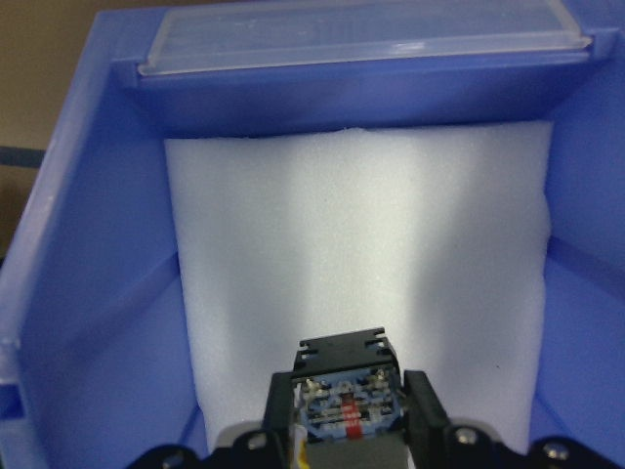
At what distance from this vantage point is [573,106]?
0.181 m

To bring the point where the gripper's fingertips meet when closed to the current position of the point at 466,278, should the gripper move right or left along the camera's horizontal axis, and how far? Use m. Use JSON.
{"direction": "right", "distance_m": 0.060}

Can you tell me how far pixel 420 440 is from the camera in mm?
132

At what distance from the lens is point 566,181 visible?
0.624 feet

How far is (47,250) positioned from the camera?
0.405 feet

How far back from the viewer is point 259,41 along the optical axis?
0.534 ft

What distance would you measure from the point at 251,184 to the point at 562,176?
0.441 ft

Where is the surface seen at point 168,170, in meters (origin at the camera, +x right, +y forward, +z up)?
(-0.065, 0.203, 0.029)

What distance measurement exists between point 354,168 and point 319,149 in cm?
1.7

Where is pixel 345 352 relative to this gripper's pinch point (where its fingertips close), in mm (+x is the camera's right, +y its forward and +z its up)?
(-1, 6, 14)

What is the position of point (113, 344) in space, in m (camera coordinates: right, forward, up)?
(-0.069, 0.155, -0.038)

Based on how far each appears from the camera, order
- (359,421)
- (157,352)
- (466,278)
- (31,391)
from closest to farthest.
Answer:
(31,391), (359,421), (157,352), (466,278)

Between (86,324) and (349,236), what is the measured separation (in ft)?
0.375

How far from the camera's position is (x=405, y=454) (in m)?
0.143

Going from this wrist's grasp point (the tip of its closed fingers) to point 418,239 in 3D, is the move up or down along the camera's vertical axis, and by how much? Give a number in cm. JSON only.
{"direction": "up", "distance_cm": 5.5}

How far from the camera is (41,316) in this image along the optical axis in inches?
4.68

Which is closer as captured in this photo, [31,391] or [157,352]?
[31,391]

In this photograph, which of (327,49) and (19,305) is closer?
(19,305)

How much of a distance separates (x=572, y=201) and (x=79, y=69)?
0.644ft

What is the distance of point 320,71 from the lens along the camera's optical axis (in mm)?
161

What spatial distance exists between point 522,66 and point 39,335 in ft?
0.569

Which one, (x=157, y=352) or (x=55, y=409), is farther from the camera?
(x=157, y=352)

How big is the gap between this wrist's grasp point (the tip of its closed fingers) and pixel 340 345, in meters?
0.020

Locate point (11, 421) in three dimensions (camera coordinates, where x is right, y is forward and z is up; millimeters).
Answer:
(-76, 113, -47)

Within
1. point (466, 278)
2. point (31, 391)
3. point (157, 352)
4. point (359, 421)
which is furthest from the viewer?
point (466, 278)

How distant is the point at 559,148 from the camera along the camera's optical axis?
0.633 feet

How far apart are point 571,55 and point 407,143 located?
6.8 centimetres
